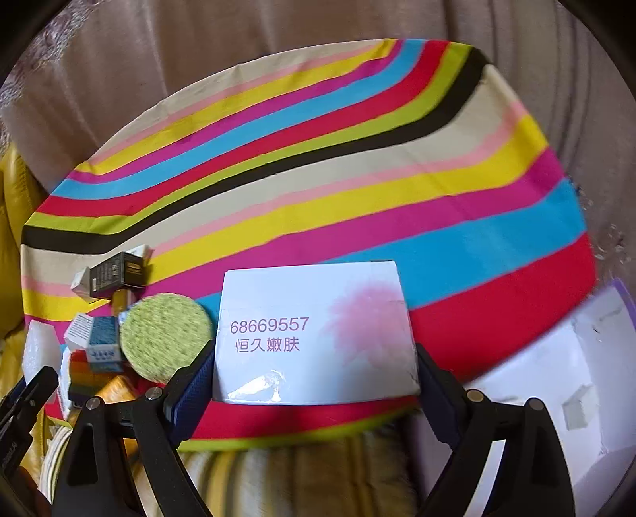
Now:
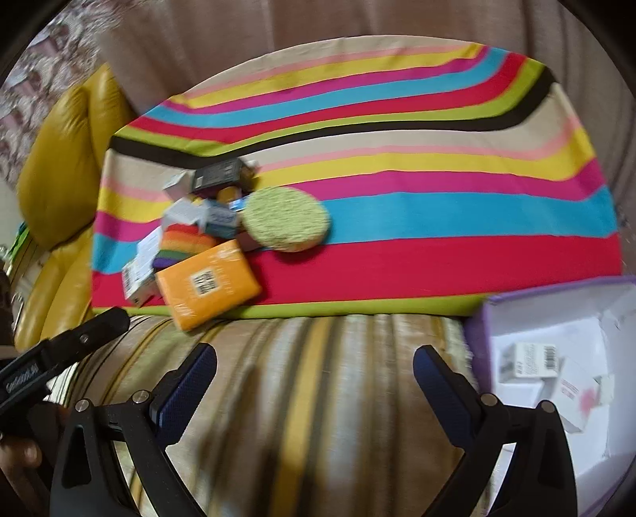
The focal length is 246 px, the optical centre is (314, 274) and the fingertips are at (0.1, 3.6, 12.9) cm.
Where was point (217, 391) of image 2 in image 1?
out of view
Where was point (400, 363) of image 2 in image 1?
out of view
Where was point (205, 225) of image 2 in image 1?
[92, 365]
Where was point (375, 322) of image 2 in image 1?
[275, 465]
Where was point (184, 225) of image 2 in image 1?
[83, 353]
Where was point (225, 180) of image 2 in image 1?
[114, 283]
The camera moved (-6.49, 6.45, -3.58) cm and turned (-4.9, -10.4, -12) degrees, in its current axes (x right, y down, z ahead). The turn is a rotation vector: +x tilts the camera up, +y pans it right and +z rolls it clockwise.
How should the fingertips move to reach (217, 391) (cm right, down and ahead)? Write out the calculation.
Match in image 1: out of view, so can't triangulate
Depth ≈ 12.4 cm
Right of the camera ≈ -5.7 cm
Down from the camera ≈ 6.8 cm
Offset = (right, down, depth) - fingertips = (-5.7, 6.8, 12.4) - (0.1, 3.6, 12.9) = (-5.8, 3.2, -0.5) cm
Is that point where the fingertips would close? no
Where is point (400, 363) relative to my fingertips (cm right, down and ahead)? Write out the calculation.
Match in image 1: out of view, so can't triangulate
Depth ≈ 12.5 cm
Right of the camera ≈ 4.8 cm
Down from the camera ≈ 5.0 cm
Offset = (right, down, depth) - fingertips = (4.8, 5.0, 12.5) - (0.1, 3.6, 12.9) = (4.7, 1.4, -0.4) cm
Is that point where the fingertips would close? maybe
